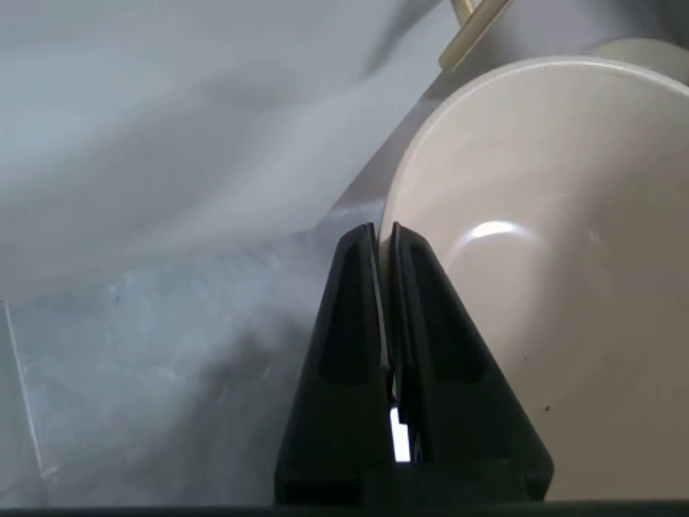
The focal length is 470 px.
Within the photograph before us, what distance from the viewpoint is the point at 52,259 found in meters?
0.402

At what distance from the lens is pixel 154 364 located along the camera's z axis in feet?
2.178

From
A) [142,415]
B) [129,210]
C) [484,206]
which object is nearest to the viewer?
[484,206]

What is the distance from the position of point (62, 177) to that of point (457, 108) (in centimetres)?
22.8

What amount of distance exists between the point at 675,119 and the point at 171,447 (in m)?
0.690

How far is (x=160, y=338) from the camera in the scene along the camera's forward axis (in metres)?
0.672

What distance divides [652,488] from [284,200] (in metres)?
0.392

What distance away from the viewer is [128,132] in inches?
9.22

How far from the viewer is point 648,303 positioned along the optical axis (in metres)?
0.166

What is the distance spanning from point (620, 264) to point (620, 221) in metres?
0.016

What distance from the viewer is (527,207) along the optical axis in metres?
0.171

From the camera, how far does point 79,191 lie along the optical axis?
283mm

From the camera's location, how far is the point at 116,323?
65.8 centimetres

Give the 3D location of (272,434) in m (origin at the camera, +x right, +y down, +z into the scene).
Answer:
(-0.110, 0.265, 0.698)

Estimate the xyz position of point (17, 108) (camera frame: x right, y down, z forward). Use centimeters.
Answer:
(-13.1, -6.0, 18.5)

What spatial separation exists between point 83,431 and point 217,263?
0.292 meters

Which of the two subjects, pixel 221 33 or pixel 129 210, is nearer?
pixel 221 33

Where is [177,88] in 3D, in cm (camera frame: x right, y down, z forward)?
(-7.5, -7.6, 20.8)

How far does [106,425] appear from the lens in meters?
0.634

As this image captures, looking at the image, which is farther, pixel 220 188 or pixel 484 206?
pixel 220 188

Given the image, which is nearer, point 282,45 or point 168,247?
point 282,45

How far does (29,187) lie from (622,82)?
0.934ft

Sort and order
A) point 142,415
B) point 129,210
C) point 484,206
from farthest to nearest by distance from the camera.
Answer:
point 142,415 → point 129,210 → point 484,206
